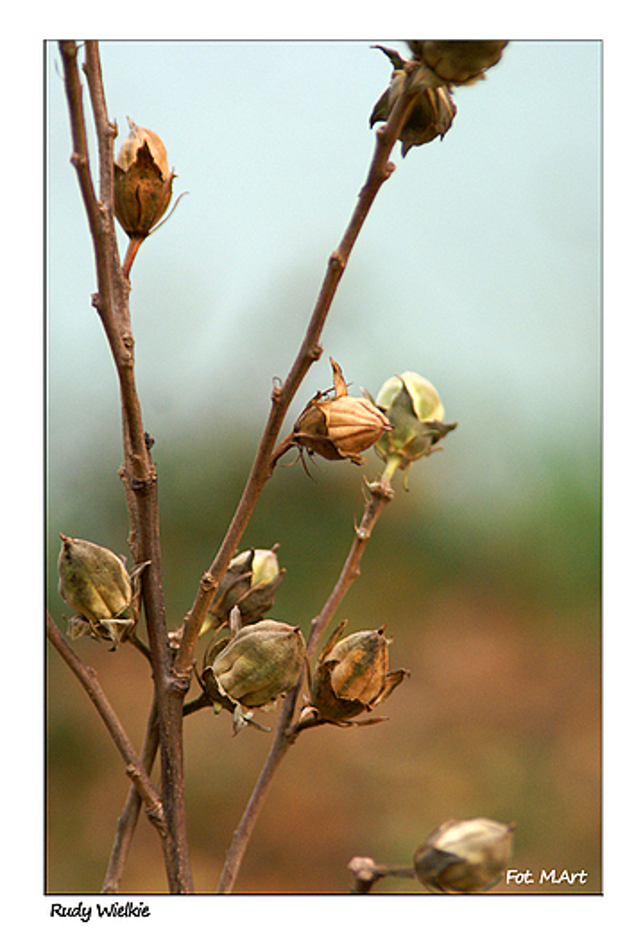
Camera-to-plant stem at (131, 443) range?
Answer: Approximately 27.9cm.
